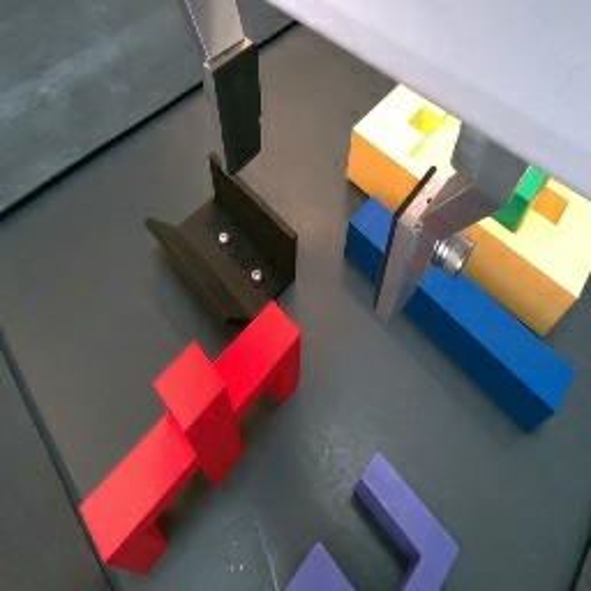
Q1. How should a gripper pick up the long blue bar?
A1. Pinch it across its narrow sides, near the middle.

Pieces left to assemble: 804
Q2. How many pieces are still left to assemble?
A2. 804 pieces.

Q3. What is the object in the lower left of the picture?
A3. It is a red block shaped like a long bar with legs at its ends and a raised piece across the middle.

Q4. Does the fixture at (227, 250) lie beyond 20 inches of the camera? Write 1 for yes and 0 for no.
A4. 0

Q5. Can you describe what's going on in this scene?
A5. A gripper with two metal fingers is held above a dark grey surface with several colourful blocks on it. There are red, blue, purple and yellow pieces, with a bit of green near the yellow one. A black angled holder with two screws sits near the middle.

